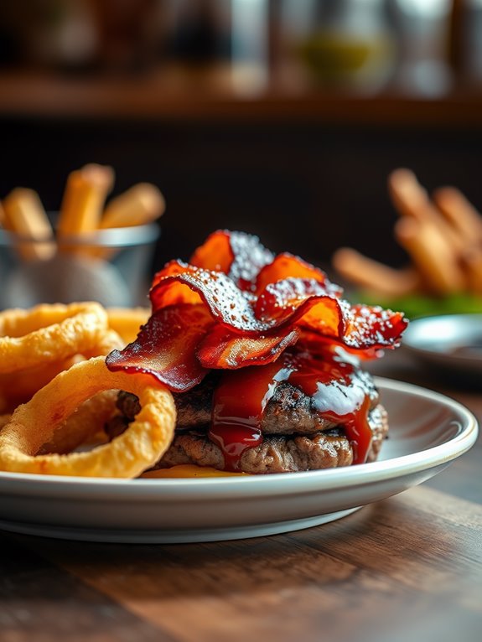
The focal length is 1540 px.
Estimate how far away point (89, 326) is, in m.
0.563
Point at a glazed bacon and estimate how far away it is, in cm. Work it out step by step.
Position in the image: (245, 313)
Opposite edges: (109, 356), (401, 313)
Span in pixels = √((401 − 109)² + (356 − 313)²) = 295 px
Actual span ≈ 10.7 cm
Distance = focal length × actual span / span in pixels = 1540 × 10.7 / 295 = 55.9 cm
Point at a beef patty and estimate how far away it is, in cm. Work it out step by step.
Position in the image: (277, 426)
Opposite edges: (106, 428), (385, 433)
Span in pixels = √((385 − 106)² + (433 − 428)²) = 279 px
Actual span ≈ 9.7 cm
Distance = focal length × actual span / span in pixels = 1540 × 9.7 / 279 = 53.5 cm
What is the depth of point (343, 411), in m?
0.547
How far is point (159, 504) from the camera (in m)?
0.474
